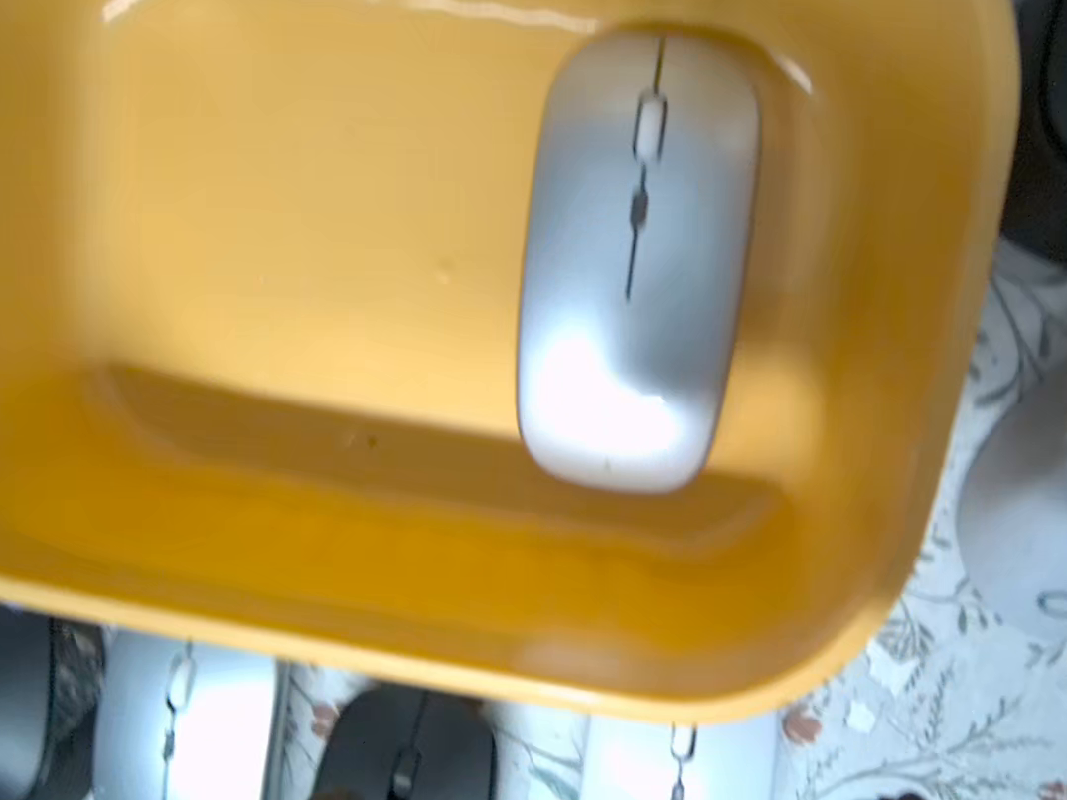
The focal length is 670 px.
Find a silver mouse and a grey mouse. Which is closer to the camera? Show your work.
Silver mouse: at (647, 146), depth ≈ 16.6 cm
Grey mouse: at (190, 710), depth ≈ 20.8 cm
Depths: 16.6 < 20.8
Closer: silver mouse
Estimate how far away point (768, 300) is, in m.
0.191
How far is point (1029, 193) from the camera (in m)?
0.163
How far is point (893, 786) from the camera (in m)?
0.219
